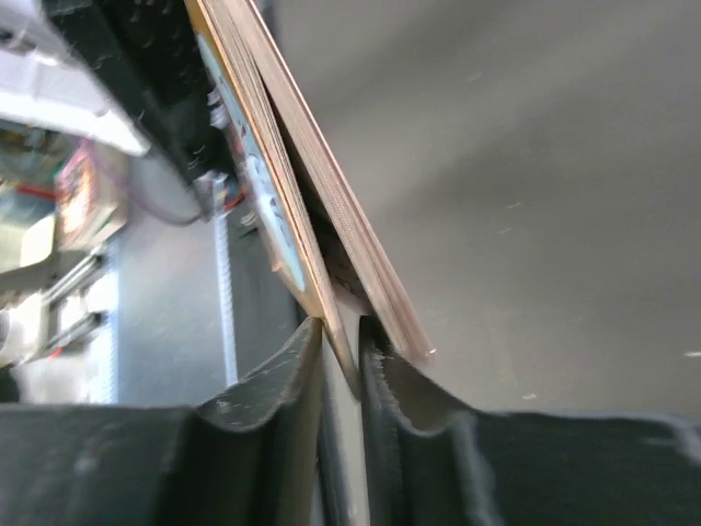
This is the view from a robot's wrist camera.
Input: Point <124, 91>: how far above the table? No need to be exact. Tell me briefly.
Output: Its height is 27 centimetres.
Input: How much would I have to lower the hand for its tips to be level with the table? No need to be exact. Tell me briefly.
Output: The drop is 23 centimetres.
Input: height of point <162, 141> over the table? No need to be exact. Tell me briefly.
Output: Its height is 24 centimetres.
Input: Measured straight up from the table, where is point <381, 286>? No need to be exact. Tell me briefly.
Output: Its height is 24 centimetres.
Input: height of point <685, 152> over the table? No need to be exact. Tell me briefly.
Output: It's 0 centimetres up.
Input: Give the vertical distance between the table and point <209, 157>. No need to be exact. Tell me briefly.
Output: Its height is 7 centimetres.
